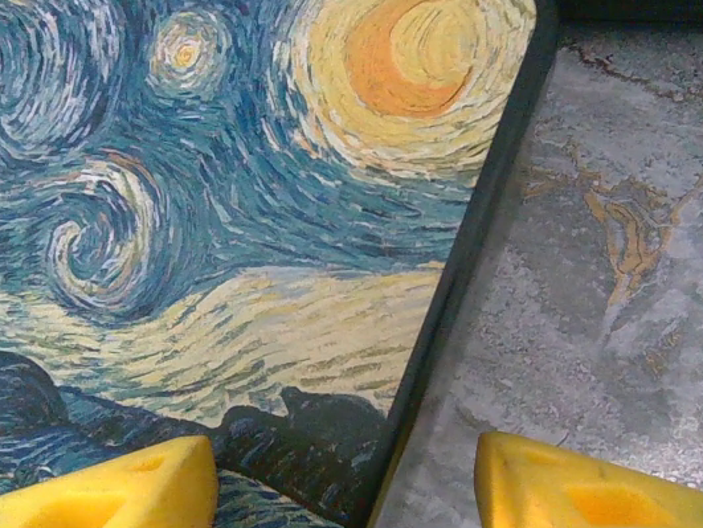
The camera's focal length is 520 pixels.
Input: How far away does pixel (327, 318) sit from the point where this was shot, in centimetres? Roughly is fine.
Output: Around 9 centimetres.
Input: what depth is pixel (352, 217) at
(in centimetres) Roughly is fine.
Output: The camera is 10 centimetres from pixel (352, 217).
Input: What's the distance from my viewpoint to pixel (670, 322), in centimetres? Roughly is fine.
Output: About 15 centimetres from the camera.
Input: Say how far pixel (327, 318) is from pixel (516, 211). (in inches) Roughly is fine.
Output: It's about 4 inches.
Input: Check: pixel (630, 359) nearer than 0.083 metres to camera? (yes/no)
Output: no
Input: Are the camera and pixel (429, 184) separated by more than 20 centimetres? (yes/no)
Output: no
